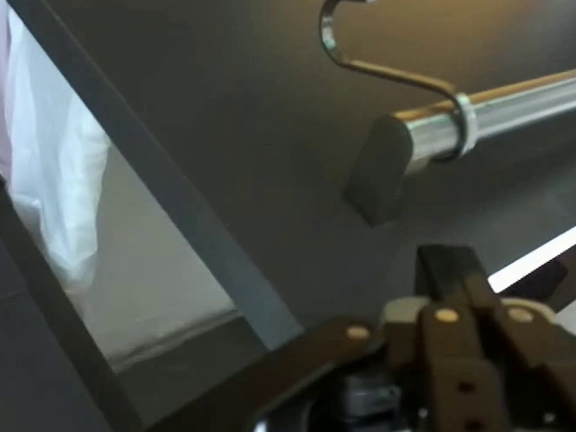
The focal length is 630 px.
**Question:** distance camera the spot at pixel <404, 378>
Measure in mm. Reply in plain English.
**Answer:** Looking through the camera, the spot at pixel <404, 378> is about 122 millimeters away.

**Question:** Does the spot at pixel <98, 92> appear closer to the camera than the spot at pixel <53, 370> in this picture? Return a boolean.
**Answer:** True

**Question:** What's the z-distance of the spot at pixel <66, 371> from the camera (mm)? Reply in plain English.
**Answer:** Seen from the camera, the spot at pixel <66, 371> lies at a depth of 306 millimeters.

**Question:** Taking depth into account, what's the distance between the spot at pixel <404, 378> and the spot at pixel <140, 417> (mm)? Reply in plain English.
**Answer:** The direct distance between the spot at pixel <404, 378> and the spot at pixel <140, 417> works out to 209 millimeters.

**Question:** Checking: how far is the spot at pixel <140, 417> from my camera right now (mm)? Reply in plain English.
**Answer:** The range from the camera to the spot at pixel <140, 417> is 300 millimeters.

**Question:** The spot at pixel <85, 363> is how far from the camera (mm)? Reply in plain English.
**Answer:** From the viewpoint of this photo, the spot at pixel <85, 363> is 310 millimeters away.

**Question:** what is distance between the spot at pixel <66, 371> and the spot at pixel <98, 92>
Measure in mm. Reply in plain English.
**Answer:** In the real scene, the spot at pixel <66, 371> and the spot at pixel <98, 92> are separated by 156 millimeters, point to point.

**Question:** What is the Euclidean distance between the spot at pixel <85, 363> and the spot at pixel <15, 292> (mm)? Reply in plain English.
**Answer:** The 3D distance between the spot at pixel <85, 363> and the spot at pixel <15, 292> comes to 54 millimeters.

